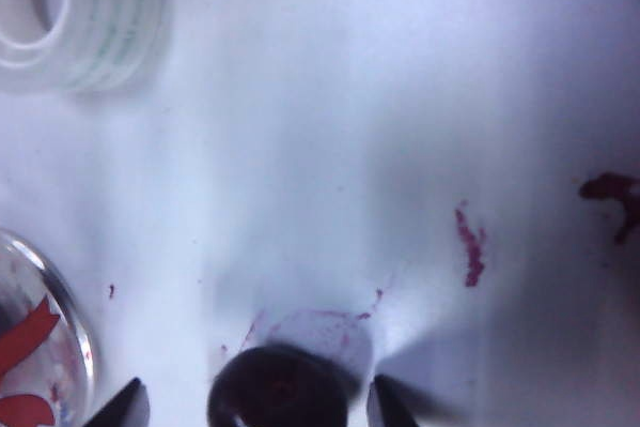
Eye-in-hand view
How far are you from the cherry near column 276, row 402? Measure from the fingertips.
about 0.5 cm
